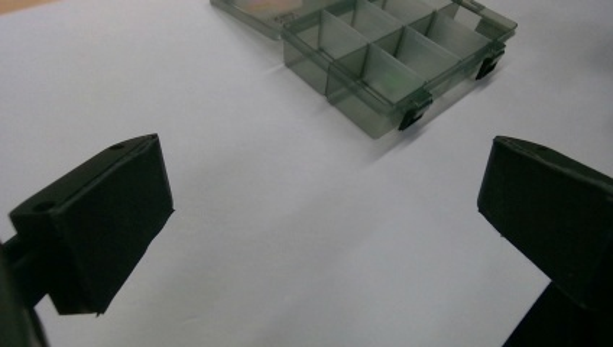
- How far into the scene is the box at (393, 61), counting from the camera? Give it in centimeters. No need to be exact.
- Looks like 26 cm.
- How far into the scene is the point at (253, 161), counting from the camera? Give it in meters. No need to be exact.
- I'd estimate 0.24 m.
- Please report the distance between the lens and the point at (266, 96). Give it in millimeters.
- Estimated at 284 mm.
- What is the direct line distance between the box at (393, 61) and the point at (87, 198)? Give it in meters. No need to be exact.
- Close to 0.25 m.
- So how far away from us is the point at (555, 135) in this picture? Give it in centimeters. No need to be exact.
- Maybe 28 cm.
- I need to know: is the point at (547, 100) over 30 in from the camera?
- No.
